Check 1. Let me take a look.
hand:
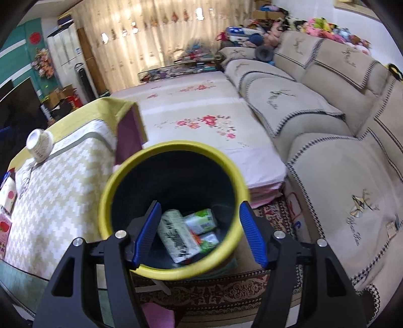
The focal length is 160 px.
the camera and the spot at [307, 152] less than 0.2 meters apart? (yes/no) No
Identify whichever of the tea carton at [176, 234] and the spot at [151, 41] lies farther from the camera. The spot at [151, 41]
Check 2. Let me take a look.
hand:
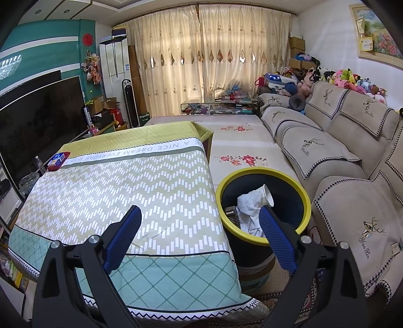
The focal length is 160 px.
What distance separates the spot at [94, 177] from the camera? 0.346 meters
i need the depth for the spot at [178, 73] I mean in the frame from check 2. 2.496 meters
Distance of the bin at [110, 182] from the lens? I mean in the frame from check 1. 0.240 meters
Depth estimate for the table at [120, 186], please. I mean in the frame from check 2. 0.316 meters
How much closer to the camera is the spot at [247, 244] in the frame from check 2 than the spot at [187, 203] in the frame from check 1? 0.097 meters
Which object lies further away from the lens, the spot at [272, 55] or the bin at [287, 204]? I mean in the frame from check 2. The spot at [272, 55]
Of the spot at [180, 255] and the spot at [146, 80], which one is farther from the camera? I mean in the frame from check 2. The spot at [146, 80]
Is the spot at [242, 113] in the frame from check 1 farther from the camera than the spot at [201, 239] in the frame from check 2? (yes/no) Yes
